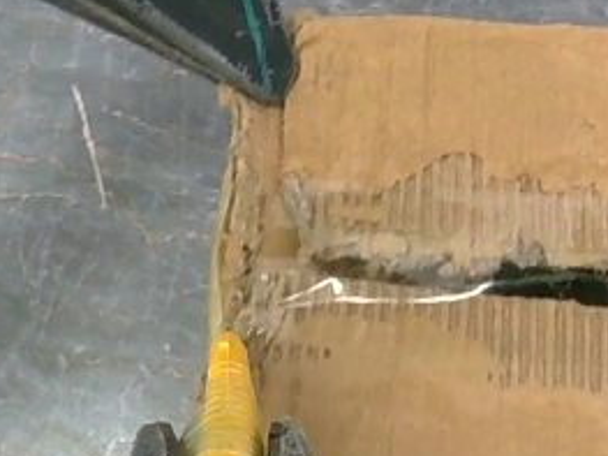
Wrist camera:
The scene depth at the surface at (287, 359) is 221 mm.
Seen from the camera, the surface at (553, 54) lies at a depth of 251 mm.
Of the surface at (24, 167) and the surface at (299, 26), the more remote from the camera is the surface at (24, 167).
From the lens, the surface at (472, 267) is about 231 mm away.
Looking through the camera, the surface at (364, 302) is about 229 mm away.
The distance between the lens and the surface at (119, 399) is 387 mm.
